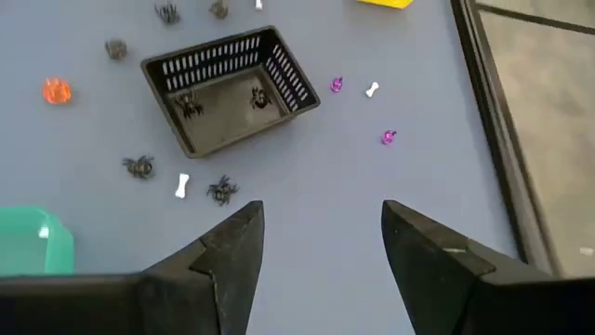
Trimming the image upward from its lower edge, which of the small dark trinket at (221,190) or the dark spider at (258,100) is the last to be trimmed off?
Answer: the dark spider
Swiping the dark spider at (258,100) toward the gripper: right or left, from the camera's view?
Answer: right
